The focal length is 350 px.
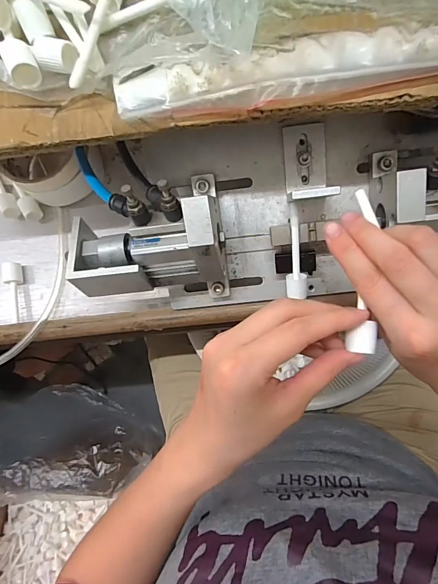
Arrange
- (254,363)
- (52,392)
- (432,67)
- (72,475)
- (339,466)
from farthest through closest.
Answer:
(52,392) → (72,475) → (339,466) → (432,67) → (254,363)

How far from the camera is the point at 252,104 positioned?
0.221 metres

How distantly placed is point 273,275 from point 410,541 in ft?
0.755

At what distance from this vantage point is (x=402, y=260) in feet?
0.596

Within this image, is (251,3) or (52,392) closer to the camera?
(251,3)

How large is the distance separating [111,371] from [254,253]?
0.906 m

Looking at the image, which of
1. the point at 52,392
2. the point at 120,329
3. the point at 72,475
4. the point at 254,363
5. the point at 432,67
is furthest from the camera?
the point at 52,392

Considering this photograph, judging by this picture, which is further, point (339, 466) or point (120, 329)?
point (120, 329)

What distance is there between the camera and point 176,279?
0.314 m

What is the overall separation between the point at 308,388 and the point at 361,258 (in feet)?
0.271

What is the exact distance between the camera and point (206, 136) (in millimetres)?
318

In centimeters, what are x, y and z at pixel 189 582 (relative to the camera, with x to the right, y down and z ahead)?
(-1.7, 17.9, 20.3)

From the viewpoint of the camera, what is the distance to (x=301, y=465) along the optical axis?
301 mm

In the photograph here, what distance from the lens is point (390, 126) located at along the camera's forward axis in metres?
0.300

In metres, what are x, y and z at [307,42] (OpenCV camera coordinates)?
(0.055, -0.147, 0.216)

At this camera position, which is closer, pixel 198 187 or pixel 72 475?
pixel 198 187

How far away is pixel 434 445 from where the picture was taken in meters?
0.413

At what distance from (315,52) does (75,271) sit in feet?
0.752

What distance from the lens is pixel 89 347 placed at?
1078mm

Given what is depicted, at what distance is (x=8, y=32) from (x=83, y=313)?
236mm

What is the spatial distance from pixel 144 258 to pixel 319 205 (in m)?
0.162

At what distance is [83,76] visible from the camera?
241mm

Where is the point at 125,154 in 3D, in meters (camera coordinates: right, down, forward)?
(-0.076, -0.113, 0.312)
